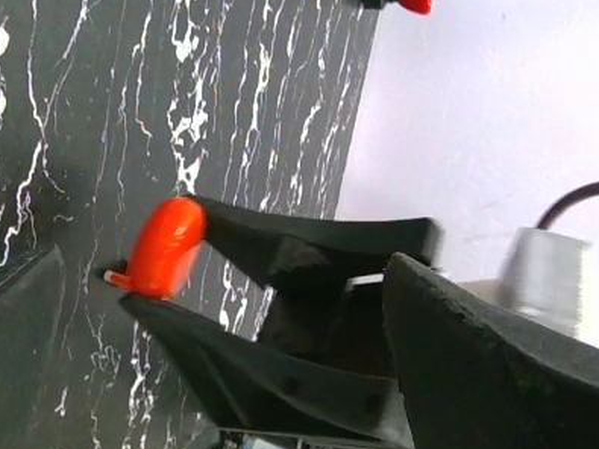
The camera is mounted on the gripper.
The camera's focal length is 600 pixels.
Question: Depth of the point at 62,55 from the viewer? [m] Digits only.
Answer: 0.221

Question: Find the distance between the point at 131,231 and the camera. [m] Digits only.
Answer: 0.312

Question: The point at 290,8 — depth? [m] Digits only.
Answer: 0.459

